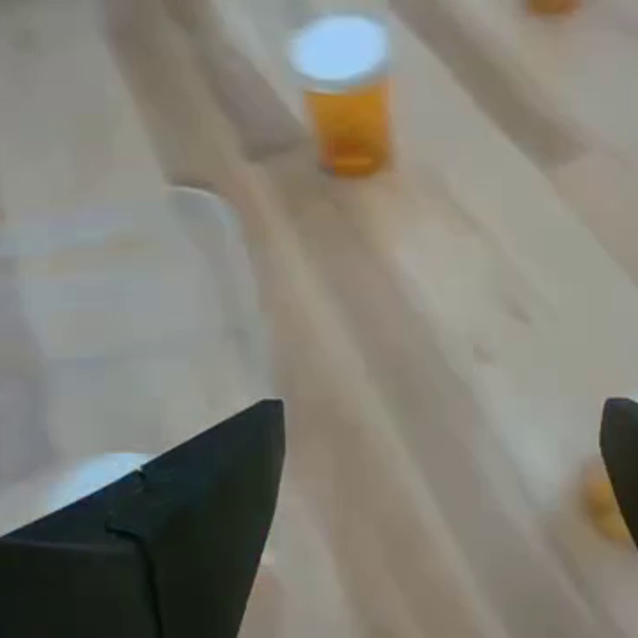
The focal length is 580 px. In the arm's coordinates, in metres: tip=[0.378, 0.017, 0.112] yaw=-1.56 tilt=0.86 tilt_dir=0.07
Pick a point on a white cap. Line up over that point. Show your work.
White cap: pixel (339, 46)
Spot straight below the gripper: (443, 530)
Gap right in the image ≈ -0.039 m
Gap up in the image ≈ 0.197 m
Image right, in the arm's axes = (cos(yaw), sin(yaw)) = (cos(-1.56), sin(-1.56)) = (0.011, -1.000)
Image up, in the arm's axes = (-sin(yaw), cos(yaw)) = (1.000, 0.011)
Move = gap right × image right + gap up × image up = -0.039 × (0.011, -1.000) + 0.197 × (1.000, 0.011) = (0.197, 0.041) m
Target = tip + move = (0.378, 0.017) + (0.197, 0.041) = (0.575, 0.058) m
Length of the move = √(0.197² + 0.041²) = 0.201 m
Lined up before the move (within 0.02 m)? 0.201 ≥ 0.02, so no
